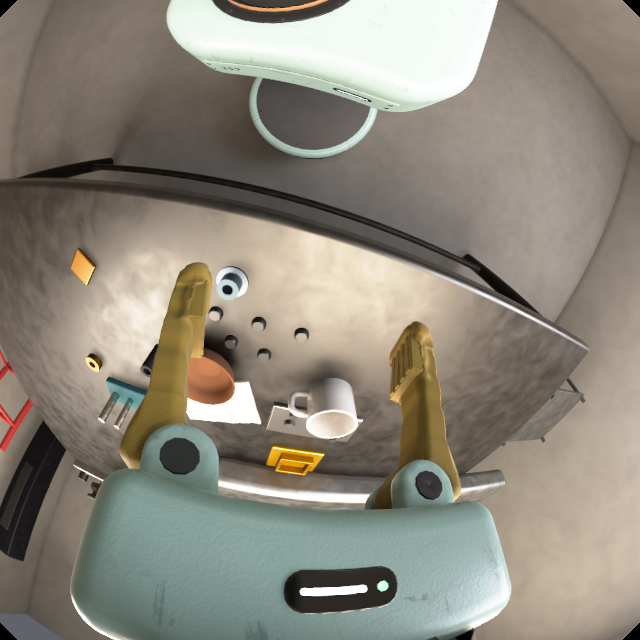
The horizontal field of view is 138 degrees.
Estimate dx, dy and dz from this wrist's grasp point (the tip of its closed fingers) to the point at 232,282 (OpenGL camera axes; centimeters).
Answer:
(-11.2, 4.8, -20.6)

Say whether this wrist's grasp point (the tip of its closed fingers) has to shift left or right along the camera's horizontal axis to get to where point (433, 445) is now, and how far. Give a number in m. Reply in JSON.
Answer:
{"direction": "right", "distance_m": 0.043}

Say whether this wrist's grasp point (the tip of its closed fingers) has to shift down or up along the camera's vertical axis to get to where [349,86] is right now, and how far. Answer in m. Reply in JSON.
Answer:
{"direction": "up", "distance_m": 0.177}

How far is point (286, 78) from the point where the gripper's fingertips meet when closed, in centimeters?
20.4

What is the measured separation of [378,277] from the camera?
37.2 cm

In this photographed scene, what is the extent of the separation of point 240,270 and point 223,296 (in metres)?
0.044

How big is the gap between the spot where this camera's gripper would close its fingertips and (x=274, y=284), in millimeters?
252

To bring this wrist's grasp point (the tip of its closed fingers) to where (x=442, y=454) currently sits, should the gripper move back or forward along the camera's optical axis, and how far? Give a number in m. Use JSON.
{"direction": "back", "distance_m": 0.063}

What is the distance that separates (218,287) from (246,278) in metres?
0.042

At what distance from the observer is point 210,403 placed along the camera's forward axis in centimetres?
45.4

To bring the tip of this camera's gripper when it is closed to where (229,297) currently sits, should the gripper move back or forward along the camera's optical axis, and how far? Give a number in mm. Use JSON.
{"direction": "forward", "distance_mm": 218}

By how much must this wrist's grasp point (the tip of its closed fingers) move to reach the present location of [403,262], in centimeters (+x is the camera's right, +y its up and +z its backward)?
(12.5, 8.0, -22.4)

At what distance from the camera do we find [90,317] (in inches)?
15.66

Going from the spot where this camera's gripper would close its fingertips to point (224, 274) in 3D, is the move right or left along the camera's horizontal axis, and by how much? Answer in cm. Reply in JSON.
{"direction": "left", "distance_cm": 13.0}

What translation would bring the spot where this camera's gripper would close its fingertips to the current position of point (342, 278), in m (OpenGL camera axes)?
(0.038, 0.056, -0.237)

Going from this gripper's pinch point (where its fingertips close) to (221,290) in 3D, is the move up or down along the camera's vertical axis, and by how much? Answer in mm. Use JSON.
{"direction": "up", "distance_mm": 38}

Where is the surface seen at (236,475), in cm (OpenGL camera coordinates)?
(-22.8, -42.4, -61.4)

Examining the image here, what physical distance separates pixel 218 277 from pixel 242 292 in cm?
4.2

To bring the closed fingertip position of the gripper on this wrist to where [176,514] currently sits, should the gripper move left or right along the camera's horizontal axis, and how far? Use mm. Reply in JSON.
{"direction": "left", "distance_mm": 16}

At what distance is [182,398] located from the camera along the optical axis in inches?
2.53
